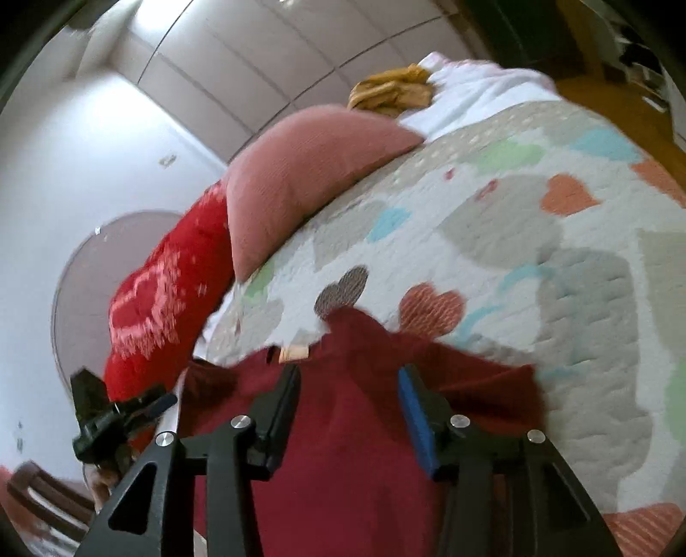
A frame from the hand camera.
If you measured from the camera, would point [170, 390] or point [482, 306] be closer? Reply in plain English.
Looking at point [170, 390] and point [482, 306], the camera sits closer to point [482, 306].
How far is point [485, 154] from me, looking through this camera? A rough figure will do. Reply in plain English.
From the lens, point [485, 154] is about 10 inches away.
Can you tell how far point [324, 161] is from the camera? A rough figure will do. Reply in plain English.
The z-distance from the camera to point [324, 161] is 15 inches.
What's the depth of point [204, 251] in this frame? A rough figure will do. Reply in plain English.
In camera coordinates, point [204, 251] has a depth of 22 inches.
